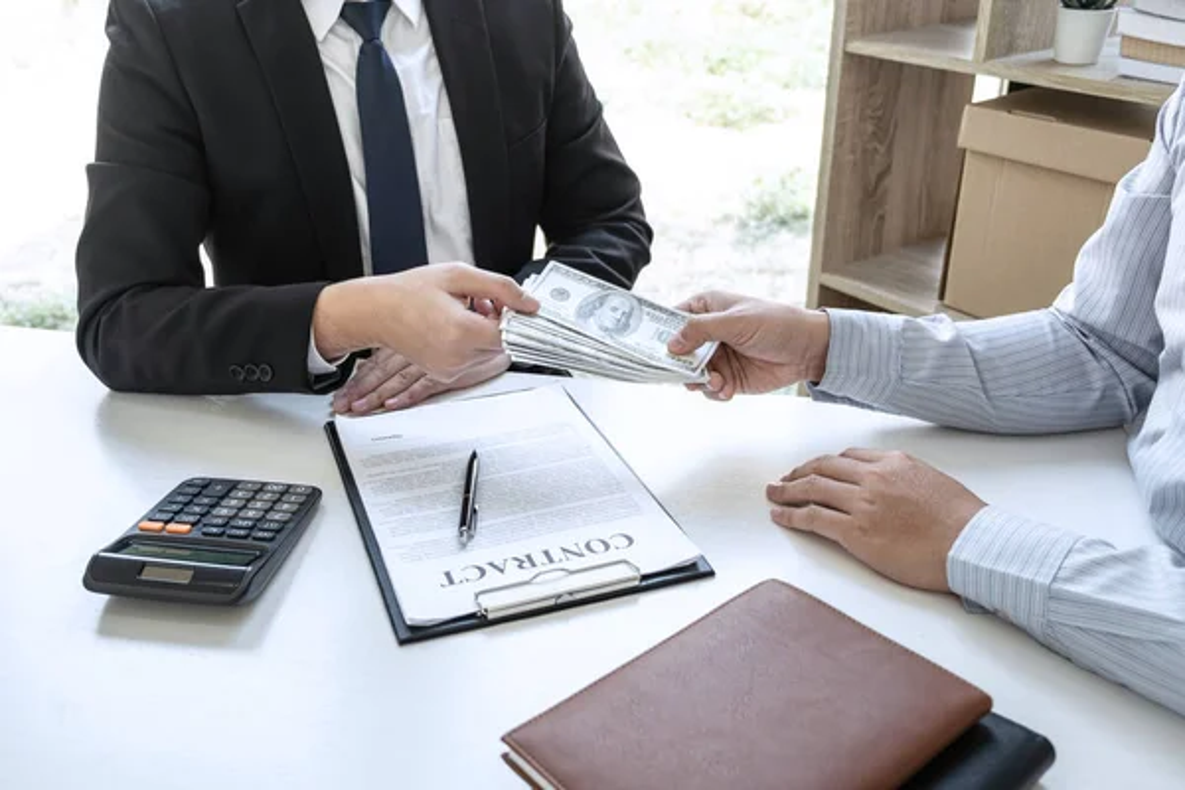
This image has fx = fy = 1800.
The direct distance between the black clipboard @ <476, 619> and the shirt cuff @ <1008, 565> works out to 1.1ft.
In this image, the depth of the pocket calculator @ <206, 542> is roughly 3.9ft.
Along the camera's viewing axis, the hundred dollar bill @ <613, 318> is 4.5ft out.
